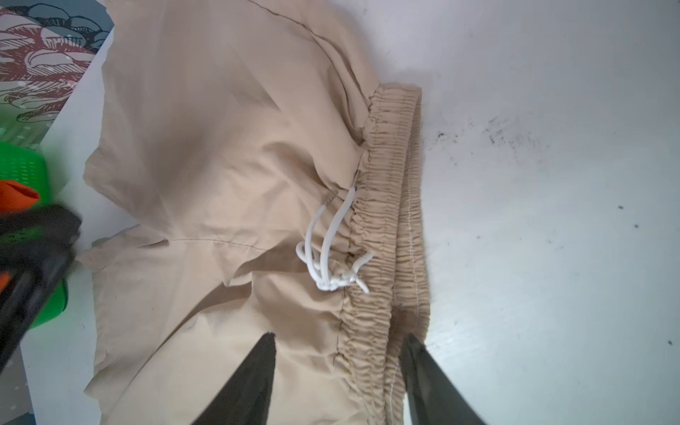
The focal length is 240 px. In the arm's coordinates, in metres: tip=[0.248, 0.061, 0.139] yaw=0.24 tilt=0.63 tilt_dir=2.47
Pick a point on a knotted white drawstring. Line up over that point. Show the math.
Knotted white drawstring: at (325, 256)
Where the gripper would land: (389, 280)
Error right in the image ≈ -0.045 m
Error up in the image ≈ 0.016 m
Image right, in the arm's axes = (cos(yaw), sin(yaw)) = (cos(0.24), sin(0.24)) = (0.971, 0.238)
Image up, in the arm's axes = (-sin(yaw), cos(yaw)) = (-0.238, 0.971)
Move = error right × image right + error up × image up = -0.045 × (0.971, 0.238) + 0.016 × (-0.238, 0.971) = (-0.048, 0.005) m
Target = tip + move = (0.248, 0.061) + (-0.048, 0.005) = (0.200, 0.066) m
Length of the move = √((-0.048)² + 0.005²) = 0.048 m
Already lined up (within 0.02 m)? 0.048 ≥ 0.02, so no
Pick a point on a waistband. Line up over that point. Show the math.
Waistband: at (390, 184)
Where the gripper would land: (389, 280)
Error right in the image ≈ 0.002 m
Error up in the image ≈ 0.070 m
Image right, in the arm's axes = (cos(yaw), sin(yaw)) = (cos(0.24), sin(0.24)) = (0.971, 0.238)
Image up, in the arm's axes = (-sin(yaw), cos(yaw)) = (-0.238, 0.971)
Move = error right × image right + error up × image up = 0.002 × (0.971, 0.238) + 0.070 × (-0.238, 0.971) = (-0.015, 0.068) m
Target = tip + move = (0.248, 0.061) + (-0.015, 0.068) = (0.233, 0.129) m
Length of the move = √((-0.015)² + 0.068²) = 0.070 m
Already lined up (within 0.02 m)? 0.070 ≥ 0.02, so no
